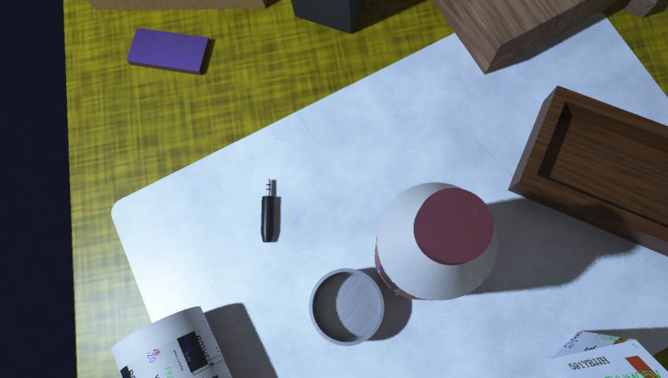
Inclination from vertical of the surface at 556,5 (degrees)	90 deg
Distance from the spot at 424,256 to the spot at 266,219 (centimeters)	16.5 cm
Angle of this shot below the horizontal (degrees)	76 deg
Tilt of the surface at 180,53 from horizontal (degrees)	0 deg
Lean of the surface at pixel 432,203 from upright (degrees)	90 deg
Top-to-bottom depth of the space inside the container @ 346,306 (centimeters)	2.1 cm
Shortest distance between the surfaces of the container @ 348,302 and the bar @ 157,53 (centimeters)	19.6 cm
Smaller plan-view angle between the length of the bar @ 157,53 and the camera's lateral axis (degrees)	11 deg
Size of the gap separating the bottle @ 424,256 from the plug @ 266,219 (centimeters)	7.6 cm
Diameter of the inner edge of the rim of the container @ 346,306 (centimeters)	4.5 cm
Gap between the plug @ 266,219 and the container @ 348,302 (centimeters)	4.8 cm
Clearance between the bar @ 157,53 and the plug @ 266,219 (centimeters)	10.9 cm
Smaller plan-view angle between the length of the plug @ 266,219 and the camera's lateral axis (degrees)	90 deg
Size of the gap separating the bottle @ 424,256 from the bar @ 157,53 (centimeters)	19.7 cm
